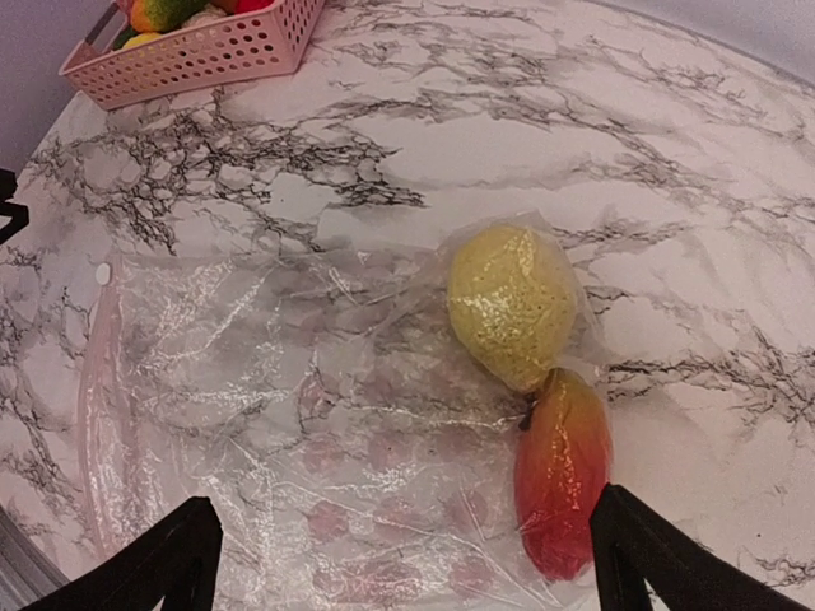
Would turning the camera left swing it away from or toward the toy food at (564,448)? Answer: Away from.
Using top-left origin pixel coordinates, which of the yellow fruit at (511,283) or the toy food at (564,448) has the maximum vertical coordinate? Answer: The toy food.
